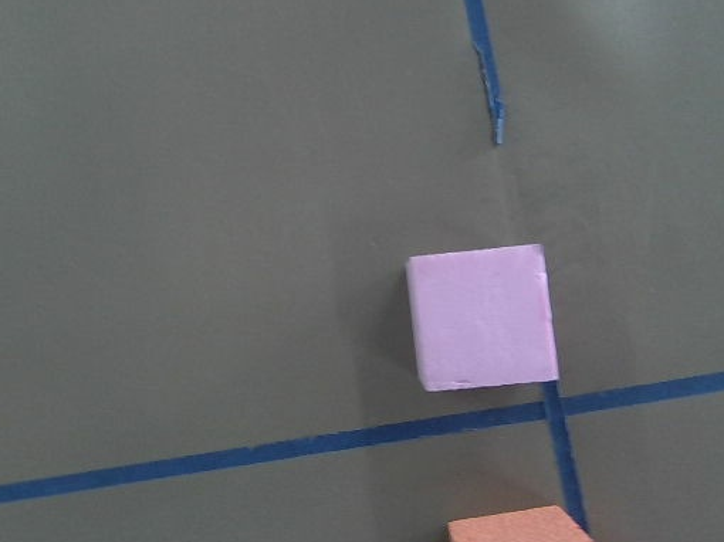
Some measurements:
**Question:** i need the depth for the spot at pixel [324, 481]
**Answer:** 14.0 inches

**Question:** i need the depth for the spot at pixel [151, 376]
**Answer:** 14.3 inches

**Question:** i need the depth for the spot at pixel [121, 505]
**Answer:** 14.1 inches

